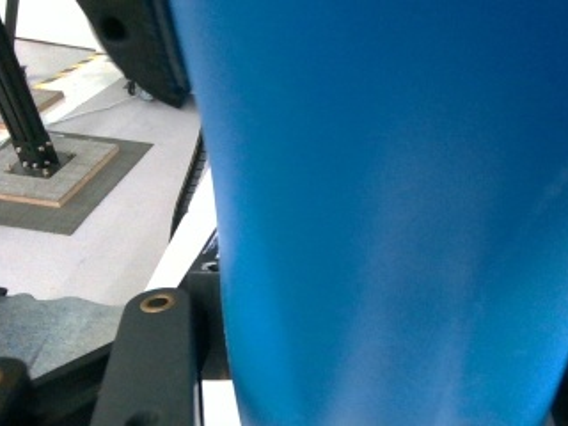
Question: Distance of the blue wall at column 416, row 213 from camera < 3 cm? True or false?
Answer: false

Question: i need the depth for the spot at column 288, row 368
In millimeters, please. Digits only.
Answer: 65

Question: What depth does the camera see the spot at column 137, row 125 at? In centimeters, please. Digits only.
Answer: 193.5

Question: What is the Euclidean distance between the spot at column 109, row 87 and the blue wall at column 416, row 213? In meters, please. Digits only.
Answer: 2.558

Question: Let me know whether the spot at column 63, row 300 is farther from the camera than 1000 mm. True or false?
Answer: false

